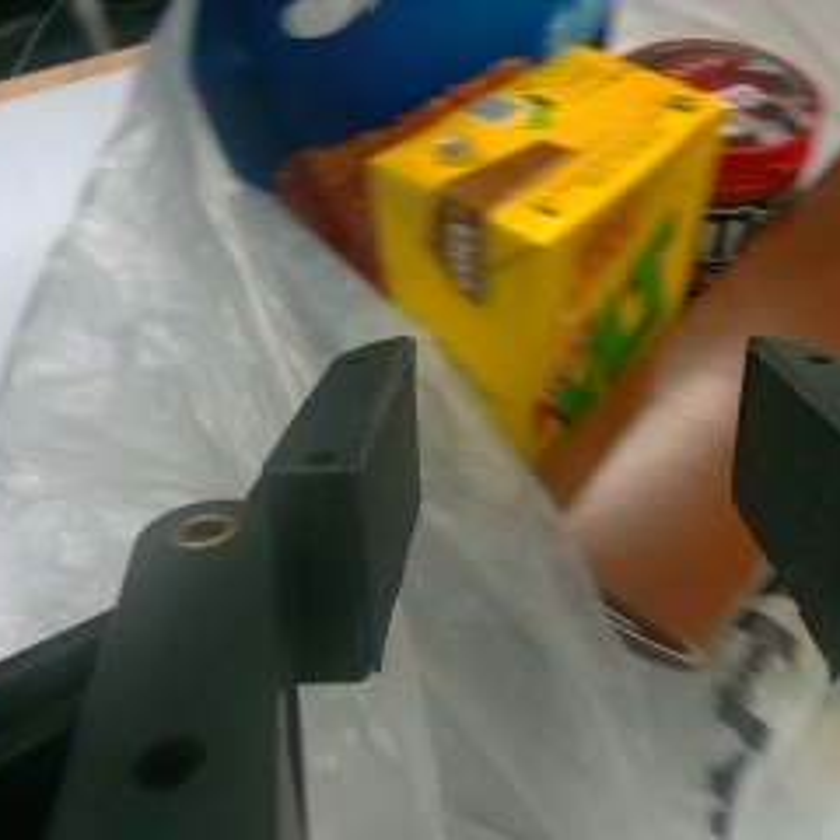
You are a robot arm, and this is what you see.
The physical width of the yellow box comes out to 7.5 cm.
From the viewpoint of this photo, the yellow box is 12.8 cm away.
